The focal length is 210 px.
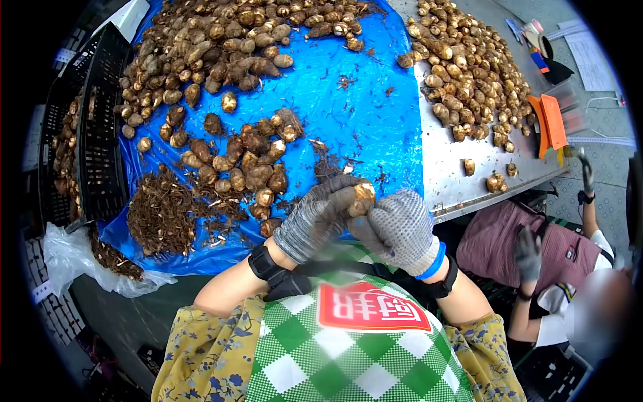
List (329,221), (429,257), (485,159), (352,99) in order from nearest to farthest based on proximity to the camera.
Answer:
(429,257), (329,221), (352,99), (485,159)

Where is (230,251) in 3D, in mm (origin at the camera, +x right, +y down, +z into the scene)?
(-232, 111, 431)

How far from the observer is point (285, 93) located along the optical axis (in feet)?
1.349

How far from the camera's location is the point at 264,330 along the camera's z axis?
0.168m

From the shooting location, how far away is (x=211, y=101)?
389 millimetres

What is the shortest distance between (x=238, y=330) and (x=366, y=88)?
0.516 metres

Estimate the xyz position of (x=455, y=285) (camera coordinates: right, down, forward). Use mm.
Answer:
(185, 119, 240)

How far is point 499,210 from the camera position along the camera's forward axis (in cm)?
72.3

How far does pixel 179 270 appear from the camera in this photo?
39.3 centimetres

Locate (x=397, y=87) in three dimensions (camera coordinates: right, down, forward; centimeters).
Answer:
(17.1, -29.2, 43.3)

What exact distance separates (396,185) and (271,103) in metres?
0.348

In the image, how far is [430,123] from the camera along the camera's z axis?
0.457 meters

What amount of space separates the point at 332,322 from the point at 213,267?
0.366 meters

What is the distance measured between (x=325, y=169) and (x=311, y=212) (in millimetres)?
192

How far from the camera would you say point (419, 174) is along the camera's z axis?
46.8 cm

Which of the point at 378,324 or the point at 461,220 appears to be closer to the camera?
the point at 378,324

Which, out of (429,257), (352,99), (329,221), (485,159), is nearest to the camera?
(429,257)

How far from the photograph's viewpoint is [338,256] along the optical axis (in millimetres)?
331

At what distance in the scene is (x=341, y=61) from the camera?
0.410 m

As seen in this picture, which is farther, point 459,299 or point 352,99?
point 352,99

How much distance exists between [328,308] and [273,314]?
2.32 inches

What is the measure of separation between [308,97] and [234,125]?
0.596 ft

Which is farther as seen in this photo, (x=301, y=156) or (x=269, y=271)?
(x=301, y=156)
